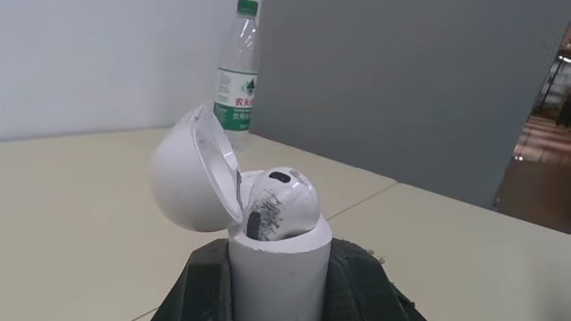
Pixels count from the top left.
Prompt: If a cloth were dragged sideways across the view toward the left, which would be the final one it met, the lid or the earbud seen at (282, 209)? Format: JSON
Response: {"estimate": "the lid"}

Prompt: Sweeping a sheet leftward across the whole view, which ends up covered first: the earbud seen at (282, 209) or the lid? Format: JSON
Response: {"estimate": "the earbud"}

